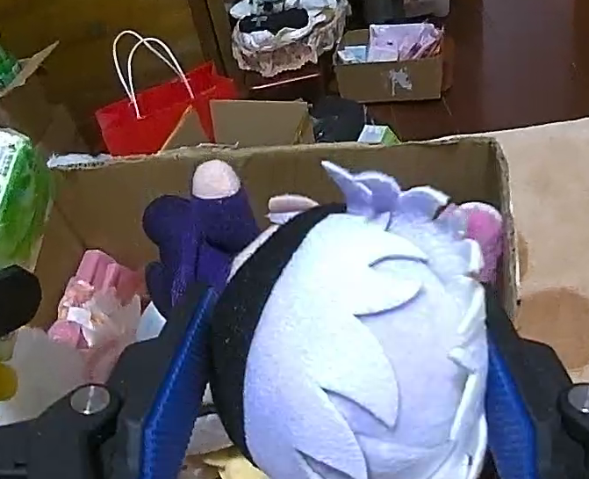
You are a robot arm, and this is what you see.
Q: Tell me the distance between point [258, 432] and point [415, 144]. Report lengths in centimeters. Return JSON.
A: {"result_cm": 13.9}
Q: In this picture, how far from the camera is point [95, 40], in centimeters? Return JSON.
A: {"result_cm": 131.1}
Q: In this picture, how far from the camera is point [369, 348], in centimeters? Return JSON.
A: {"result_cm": 8.9}
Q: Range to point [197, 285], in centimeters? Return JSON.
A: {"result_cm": 11.4}
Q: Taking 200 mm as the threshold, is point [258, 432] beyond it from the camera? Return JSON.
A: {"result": false}
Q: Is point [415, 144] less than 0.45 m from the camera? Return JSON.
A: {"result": true}
